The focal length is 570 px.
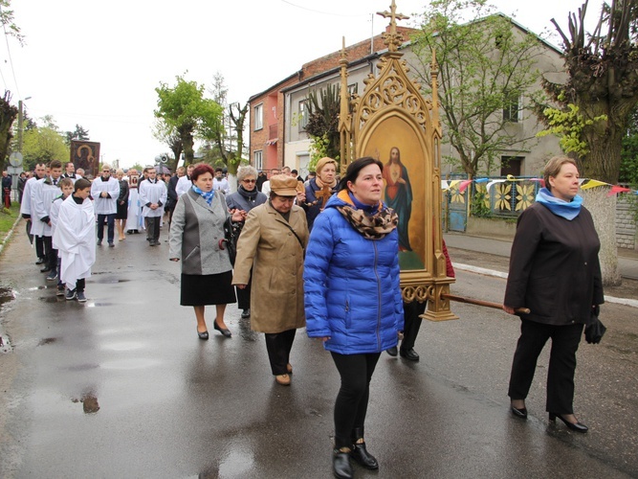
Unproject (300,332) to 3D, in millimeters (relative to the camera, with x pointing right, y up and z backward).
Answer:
(-216, -1105, -6758)

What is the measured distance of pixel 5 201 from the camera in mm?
30360

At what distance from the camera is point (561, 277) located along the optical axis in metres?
3.99

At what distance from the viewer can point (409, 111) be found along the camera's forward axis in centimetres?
527

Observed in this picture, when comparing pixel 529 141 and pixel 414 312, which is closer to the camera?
pixel 414 312

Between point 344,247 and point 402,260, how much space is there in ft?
6.72

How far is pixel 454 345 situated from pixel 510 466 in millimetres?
2751

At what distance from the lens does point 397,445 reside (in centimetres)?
381

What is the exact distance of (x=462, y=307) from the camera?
831cm

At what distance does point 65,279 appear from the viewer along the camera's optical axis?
27.0 feet

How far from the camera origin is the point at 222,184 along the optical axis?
13.5m

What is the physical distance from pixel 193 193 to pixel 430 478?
4.15 metres

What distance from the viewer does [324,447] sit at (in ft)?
12.4

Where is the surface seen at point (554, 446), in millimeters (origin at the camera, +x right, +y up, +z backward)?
(1583, -1393, -3837)

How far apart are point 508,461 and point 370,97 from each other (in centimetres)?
314

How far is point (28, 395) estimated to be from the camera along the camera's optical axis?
4.68 meters

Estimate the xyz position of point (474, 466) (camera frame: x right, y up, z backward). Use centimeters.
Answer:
(97, -141, -355)

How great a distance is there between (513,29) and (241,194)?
19198 mm

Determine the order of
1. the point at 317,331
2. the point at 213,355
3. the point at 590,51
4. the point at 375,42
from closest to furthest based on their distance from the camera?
the point at 317,331
the point at 213,355
the point at 590,51
the point at 375,42

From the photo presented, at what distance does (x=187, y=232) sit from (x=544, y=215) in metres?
3.83

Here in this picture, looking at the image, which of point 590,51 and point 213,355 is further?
point 590,51

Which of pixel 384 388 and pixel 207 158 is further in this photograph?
pixel 207 158

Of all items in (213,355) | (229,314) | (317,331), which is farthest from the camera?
(229,314)
